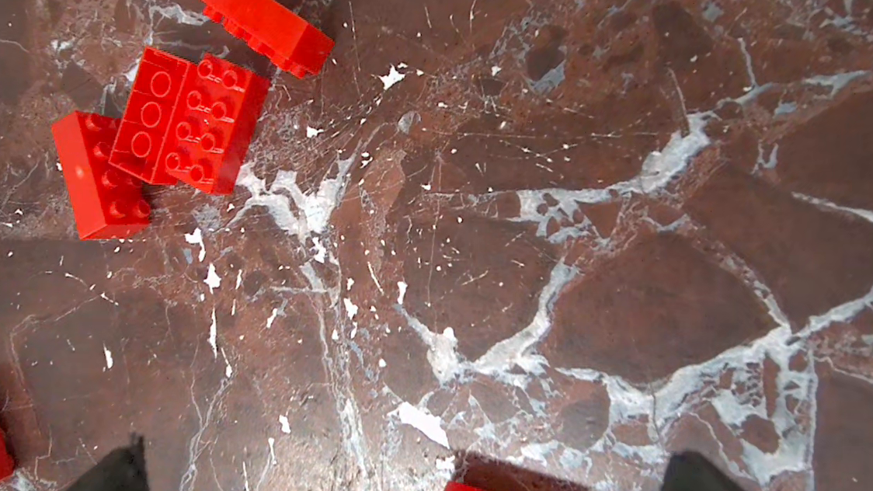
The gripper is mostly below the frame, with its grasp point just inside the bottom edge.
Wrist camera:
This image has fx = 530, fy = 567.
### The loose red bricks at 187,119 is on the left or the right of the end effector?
Left

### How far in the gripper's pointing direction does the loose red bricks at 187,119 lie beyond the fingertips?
0.198 meters

